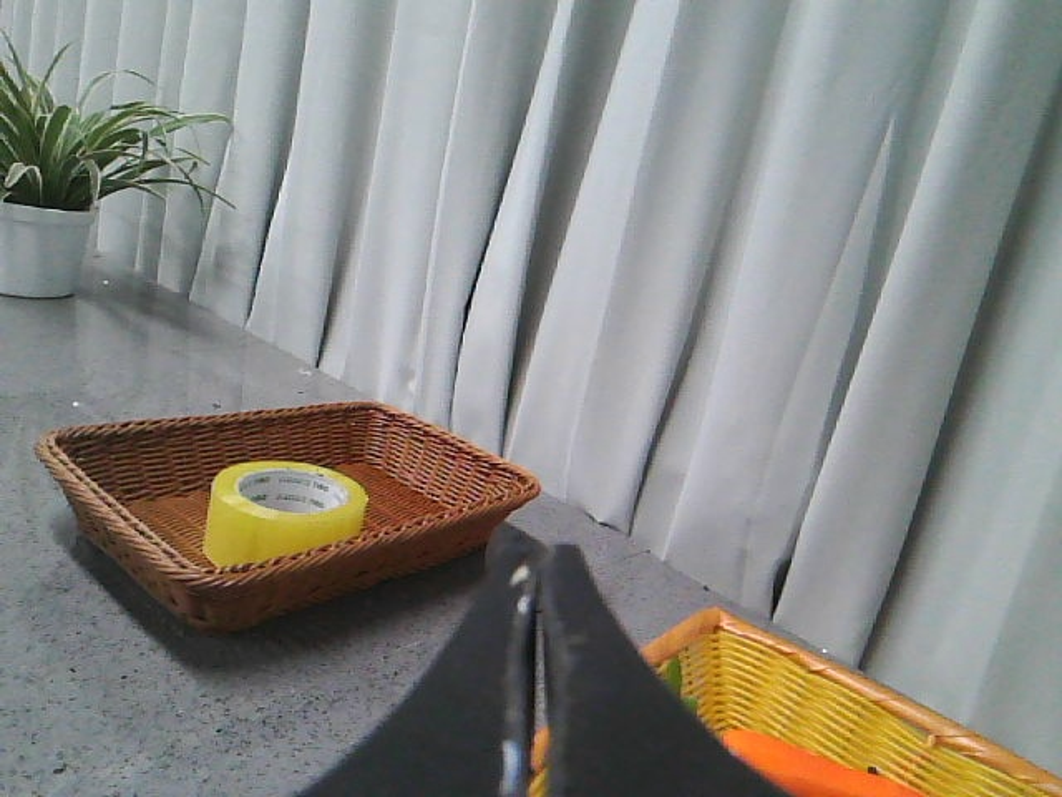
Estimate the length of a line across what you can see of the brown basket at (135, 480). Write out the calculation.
Physical size ≈ 33.4 cm
Edges: (86, 534), (537, 494)
Size in pixels = √((537 − 86)² + (534 − 494)²) = 453 px
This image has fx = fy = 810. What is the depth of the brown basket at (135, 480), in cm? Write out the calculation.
Depth = focal length × physical size / size in pixels = 810 × 33.4 / 453 = 59.7 cm
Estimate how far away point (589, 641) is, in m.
0.09
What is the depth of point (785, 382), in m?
0.69
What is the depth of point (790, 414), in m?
0.69
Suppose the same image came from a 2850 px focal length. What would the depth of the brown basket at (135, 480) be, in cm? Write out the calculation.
Depth = focal length × physical size / size in pixels = 2850 × 33.4 / 453 = 210.1 cm
